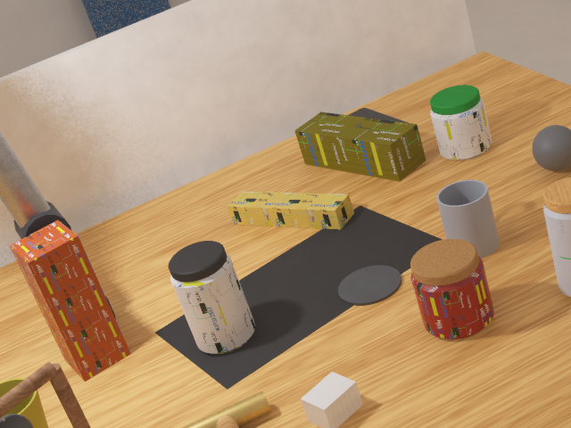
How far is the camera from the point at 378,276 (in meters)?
1.388

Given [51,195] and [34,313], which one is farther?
[51,195]

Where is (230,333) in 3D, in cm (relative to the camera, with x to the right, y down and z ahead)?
(-7.0, 15.4, 132.6)

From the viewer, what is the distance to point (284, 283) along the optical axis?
57.05 inches

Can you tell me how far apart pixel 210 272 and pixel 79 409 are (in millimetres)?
257

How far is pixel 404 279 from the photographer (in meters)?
1.373

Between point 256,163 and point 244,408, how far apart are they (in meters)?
0.702

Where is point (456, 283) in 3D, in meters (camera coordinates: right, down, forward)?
(0.197, 0.081, 1.191)

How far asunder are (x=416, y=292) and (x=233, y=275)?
0.787 ft

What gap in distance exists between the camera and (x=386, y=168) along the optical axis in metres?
1.615

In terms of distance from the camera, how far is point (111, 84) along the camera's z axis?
69.70 inches

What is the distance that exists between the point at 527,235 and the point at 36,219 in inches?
25.77

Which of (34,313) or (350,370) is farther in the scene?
(34,313)

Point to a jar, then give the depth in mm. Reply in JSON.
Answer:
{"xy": [211, 297], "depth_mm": 1297}

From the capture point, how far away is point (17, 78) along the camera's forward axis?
1.707 metres

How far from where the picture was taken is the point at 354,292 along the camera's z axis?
1373 millimetres

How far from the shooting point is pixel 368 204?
62.12 inches
